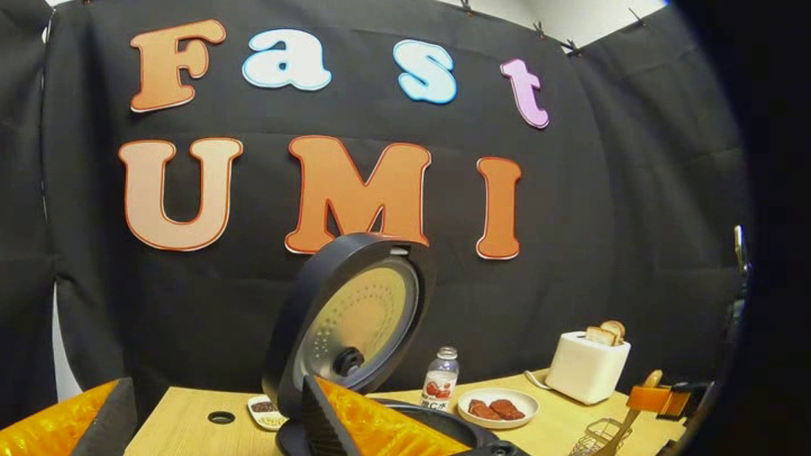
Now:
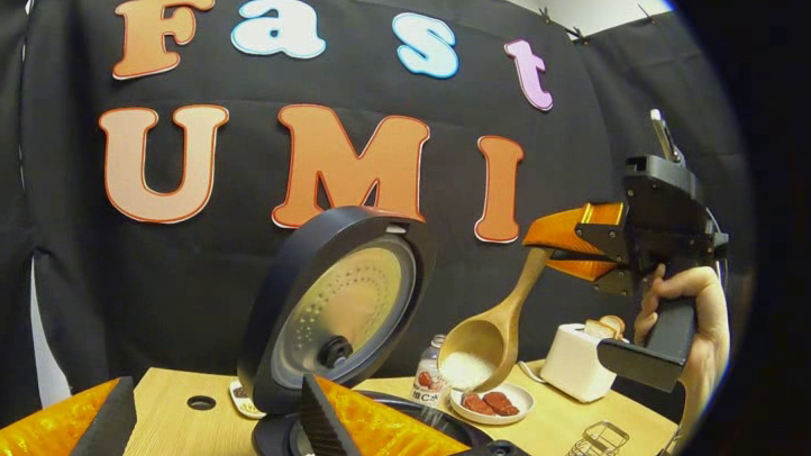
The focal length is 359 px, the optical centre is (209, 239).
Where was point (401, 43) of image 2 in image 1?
[402, 71]
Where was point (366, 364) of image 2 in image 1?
[376, 373]
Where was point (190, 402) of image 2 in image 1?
[210, 417]
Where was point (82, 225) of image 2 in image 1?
[103, 252]
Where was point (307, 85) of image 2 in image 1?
[314, 117]
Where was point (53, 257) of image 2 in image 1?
[74, 283]
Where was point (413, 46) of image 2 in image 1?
[414, 73]
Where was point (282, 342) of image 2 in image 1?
[301, 358]
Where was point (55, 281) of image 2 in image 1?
[77, 305]
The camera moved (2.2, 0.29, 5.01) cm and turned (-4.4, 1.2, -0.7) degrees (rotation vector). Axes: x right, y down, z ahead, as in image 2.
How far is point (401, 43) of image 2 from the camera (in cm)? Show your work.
Same point in image 1: (402, 71)
Lens distortion: too large to triangulate
Depth ≈ 69.9 cm
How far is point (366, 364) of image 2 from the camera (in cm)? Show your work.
Same point in image 1: (376, 373)
Lens distortion: too large to triangulate
Depth ≈ 37.4 cm
